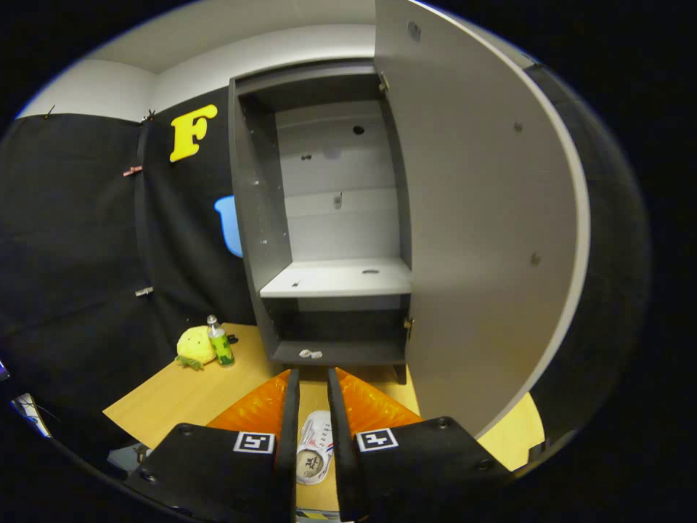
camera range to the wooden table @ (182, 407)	40.2 cm.
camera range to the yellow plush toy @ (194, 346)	60.2 cm.
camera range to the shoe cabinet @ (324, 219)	67.6 cm.
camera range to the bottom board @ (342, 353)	52.8 cm.
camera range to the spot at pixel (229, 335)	80.7 cm.
